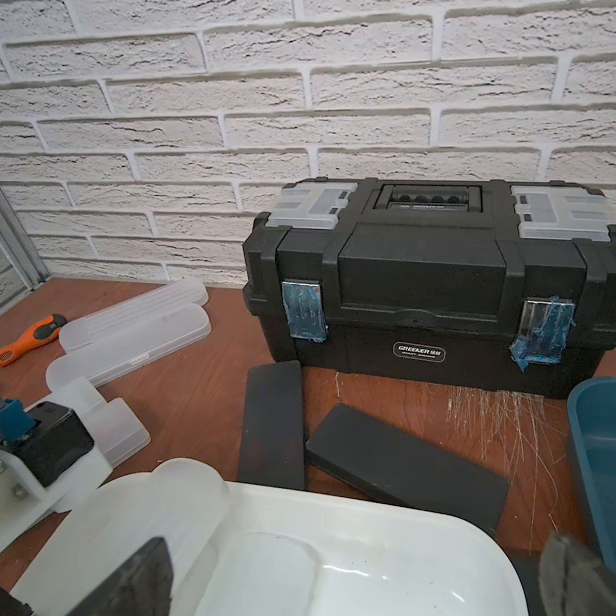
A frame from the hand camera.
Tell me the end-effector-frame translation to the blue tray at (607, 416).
In the gripper's frame, the offset from the fingertips to the blue tray at (607, 416) is 25.0 centimeters right, 15.9 centimeters down and 26.2 centimeters forward.
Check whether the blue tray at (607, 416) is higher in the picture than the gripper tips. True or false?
True.
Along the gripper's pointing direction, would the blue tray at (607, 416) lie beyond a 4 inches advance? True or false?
true
